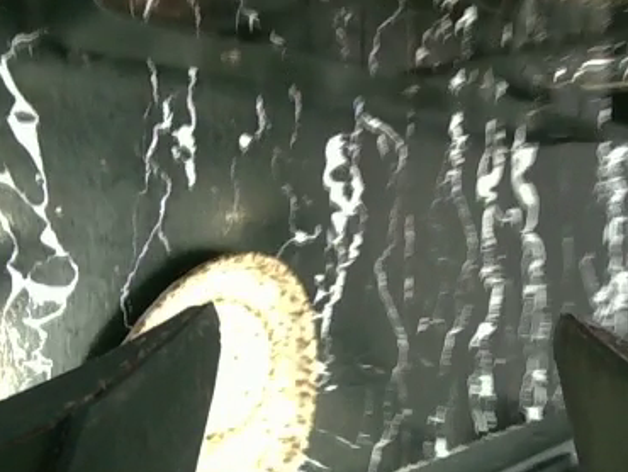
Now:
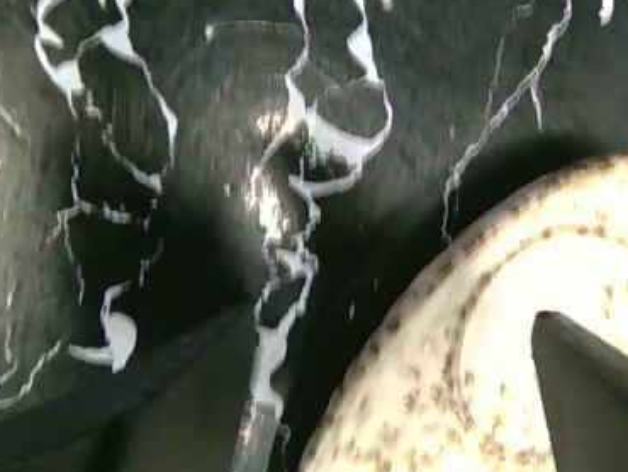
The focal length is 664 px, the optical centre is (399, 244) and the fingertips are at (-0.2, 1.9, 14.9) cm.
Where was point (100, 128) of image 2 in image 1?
out of view
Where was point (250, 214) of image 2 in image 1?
[3, 346]
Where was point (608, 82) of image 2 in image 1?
[205, 217]
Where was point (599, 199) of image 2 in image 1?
[213, 284]
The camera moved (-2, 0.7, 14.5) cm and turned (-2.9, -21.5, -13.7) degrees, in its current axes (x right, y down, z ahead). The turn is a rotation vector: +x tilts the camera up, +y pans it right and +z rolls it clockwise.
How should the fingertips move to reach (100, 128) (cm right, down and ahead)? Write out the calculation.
Same point in image 1: out of view, so can't triangulate
Estimated depth: about 13.3 cm
Right of the camera = (x - centre x) * depth / focal length = (100 - 399) * 13.3 / 664 = -6.0 cm
Down from the camera = (y - centre y) * depth / focal length = (128 - 244) * 13.3 / 664 = -2.3 cm
From the fingertips = (right, down, depth) - fingertips = (-6.0, -2.3, 13.3) - (-0.2, 1.9, 14.9) = (-5.8, -4.2, -1.6) cm
Between the fingers? no
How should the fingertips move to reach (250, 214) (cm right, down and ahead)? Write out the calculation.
Same point in image 1: (3, 346)
Lens distortion: small, but the shift is too small to rely on once the turn is undone
Estimated depth: about 14.7 cm
Right of the camera = (x - centre x) * depth / focal length = (250 - 399) * 14.7 / 664 = -3.3 cm
Down from the camera = (y - centre y) * depth / focal length = (214 - 244) * 14.7 / 664 = -0.7 cm
From the fingertips = (right, down, depth) - fingertips = (-3.3, -0.7, 14.7) - (-0.2, 1.9, 14.9) = (-3.1, -2.6, -0.2) cm
Between the fingers? no
